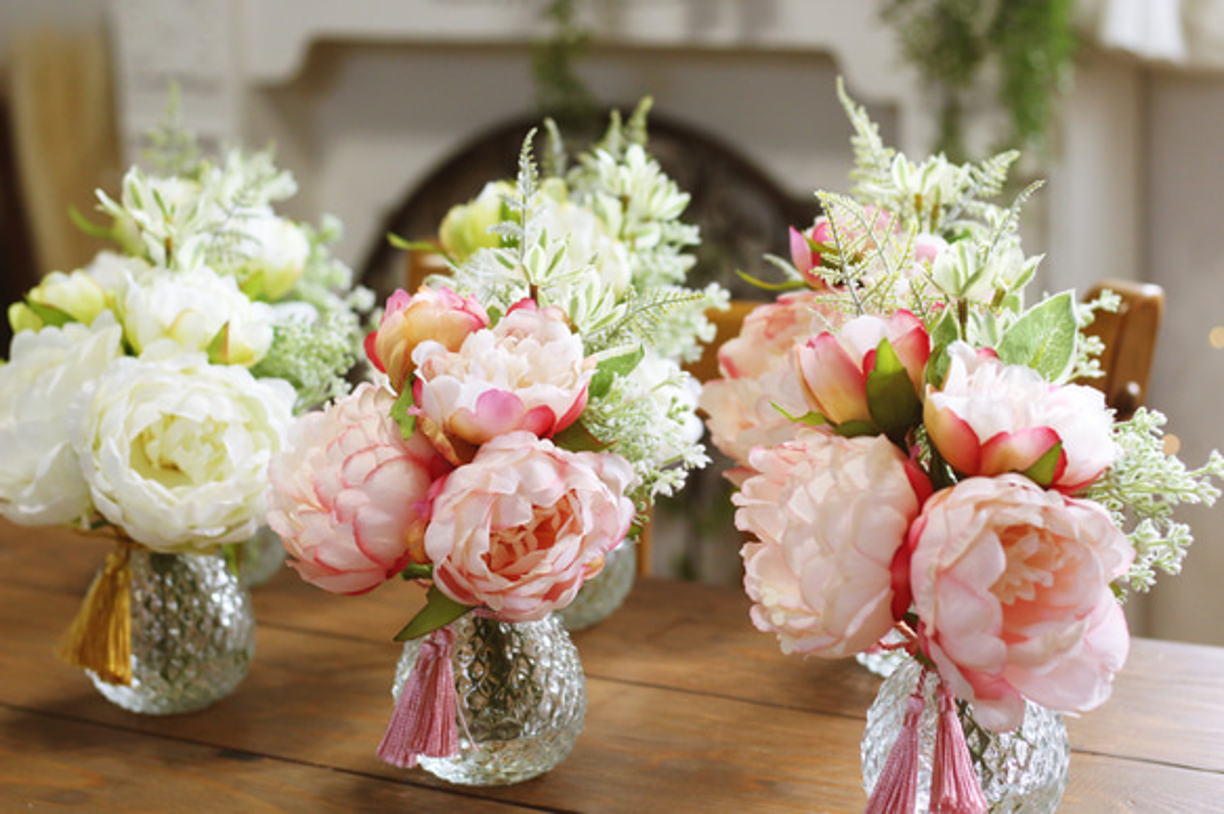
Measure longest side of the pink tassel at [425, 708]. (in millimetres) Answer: Roughly 65 mm.
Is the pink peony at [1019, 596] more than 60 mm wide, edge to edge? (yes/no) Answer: Yes.
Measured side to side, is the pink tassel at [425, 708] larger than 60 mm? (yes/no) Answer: No.
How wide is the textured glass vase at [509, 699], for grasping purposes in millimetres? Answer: Roughly 89 mm.
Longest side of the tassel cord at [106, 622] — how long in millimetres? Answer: Roughly 68 mm.
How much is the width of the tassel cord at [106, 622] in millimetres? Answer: Roughly 29 mm.
